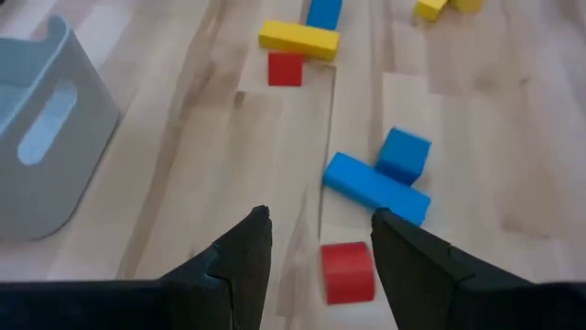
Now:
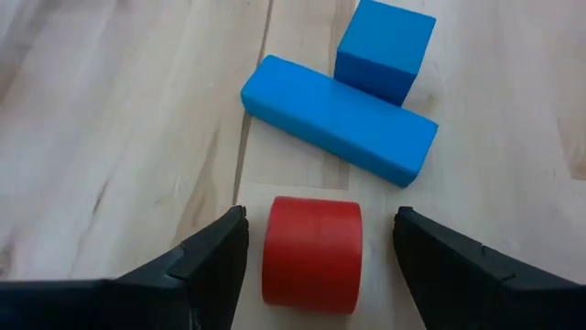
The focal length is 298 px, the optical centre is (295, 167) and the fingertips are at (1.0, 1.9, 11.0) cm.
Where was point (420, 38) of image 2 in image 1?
[423, 153]
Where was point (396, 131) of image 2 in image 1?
[408, 201]
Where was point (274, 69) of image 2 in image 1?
[341, 160]
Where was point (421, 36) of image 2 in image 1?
[423, 152]
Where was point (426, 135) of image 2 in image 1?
[424, 203]
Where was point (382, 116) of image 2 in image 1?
[400, 193]
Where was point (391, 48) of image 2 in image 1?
[407, 158]
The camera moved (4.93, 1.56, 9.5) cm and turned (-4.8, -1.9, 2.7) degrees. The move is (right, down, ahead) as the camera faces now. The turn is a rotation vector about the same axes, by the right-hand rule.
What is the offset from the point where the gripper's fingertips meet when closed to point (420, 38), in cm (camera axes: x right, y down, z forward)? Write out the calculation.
Same point in image 1: (423, 153)
Lens distortion: small
With the camera's turn undone = (423, 153) rotated by (4.8, 1.9, -2.7) degrees = (435, 121)
Disparity in y = 121 - 38 = 83 px
Pixels from centre = 121 - 167 = -46 px
Depth = (focal length * move down - pixels from centre * move ahead) / disparity = (298 * 1.56 - (-46) * 9.5) / 83 = (464.88 - (-437)) / 83 = 901.88 / 83 = 10.9 cm
Right of the camera = (x - centre x) * depth / focal length = (420 - 295) * 10.9 / 298 = 4.6 cm
Down from the camera = (y - centre y) * depth / focal length = (38 - 167) * 10.9 / 298 = -4.7 cm
Offset = (right, down, depth) - fingertips = (4.6, -4.7, 10.9) - (1.0, 1.9, 11.0) = (3.6, -6.6, -0.1) cm
Between the fingers? no
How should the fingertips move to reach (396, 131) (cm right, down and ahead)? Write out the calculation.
Same point in image 1: (408, 201)
Lens distortion: small
With the camera's turn undone = (408, 201) rotated by (4.8, 1.9, -2.7) degrees = (420, 171)
Disparity in y = 171 - 131 = 40 px
Pixels from centre = 171 - 167 = 4 px
Depth = (focal length * move down - pixels from centre * move ahead) / disparity = (298 * 1.56 - 4 * 9.5) / 40 = (464.88 - 38) / 40 = 426.88 / 40 = 10.7 cm
Right of the camera = (x - centre x) * depth / focal length = (396 - 295) * 10.7 / 298 = 3.6 cm
Down from the camera = (y - centre y) * depth / focal length = (131 - 167) * 10.7 / 298 = -1.3 cm
Offset = (right, down, depth) - fingertips = (3.6, -1.3, 10.7) - (1.0, 1.9, 11.0) = (2.6, -3.2, -0.3) cm
Between the fingers? no
